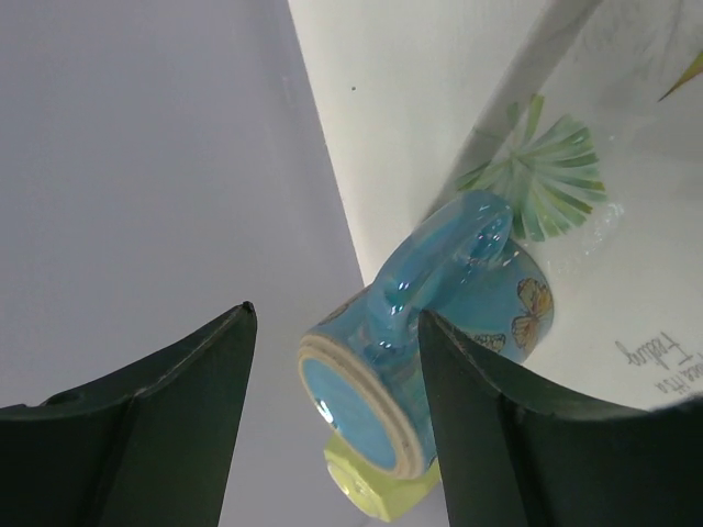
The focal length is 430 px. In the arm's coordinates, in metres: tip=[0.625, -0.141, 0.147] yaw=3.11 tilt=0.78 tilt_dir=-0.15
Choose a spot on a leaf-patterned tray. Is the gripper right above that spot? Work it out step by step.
Leaf-patterned tray: pixel (615, 276)
Going straight down, the gripper lands at: (406, 263)
Gap right in the image: about 0.059 m
Gap up in the image: about -0.024 m
Image right, in the arm's axes = (cos(yaw), sin(yaw)) = (cos(3.11), sin(3.11)) = (-1.000, 0.032)
Image up, in the arm's axes = (-sin(yaw), cos(yaw)) = (-0.032, -1.000)
Move = gap right * image right + gap up * image up = 0.059 * (-1.000, 0.032) + (-0.024) * (-0.032, -1.000) = (-0.058, 0.026) m
New position = tip + move = (0.625, -0.141) + (-0.058, 0.026) = (0.567, -0.115) m
Distance to move = sqrt((-0.058)^2 + 0.026^2) = 0.064 m
Lined up (within 0.02 m)? 0.064 >= 0.02, so no
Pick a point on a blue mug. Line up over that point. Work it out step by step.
Blue mug: pixel (450, 307)
Going straight down, the gripper lands at: (406, 263)
Gap right in the image: about 0.014 m
Gap up in the image: about -0.032 m
Image right, in the arm's axes = (cos(yaw), sin(yaw)) = (cos(3.11), sin(3.11)) = (-1.000, 0.032)
Image up, in the arm's axes = (-sin(yaw), cos(yaw)) = (-0.032, -1.000)
Move = gap right * image right + gap up * image up = 0.014 * (-1.000, 0.032) + (-0.032) * (-0.032, -1.000) = (-0.013, 0.032) m
New position = tip + move = (0.625, -0.141) + (-0.013, 0.032) = (0.612, -0.109) m
Distance to move = sqrt((-0.013)^2 + 0.032^2) = 0.035 m
Already lined up (within 0.02 m)? 0.035 >= 0.02, so no
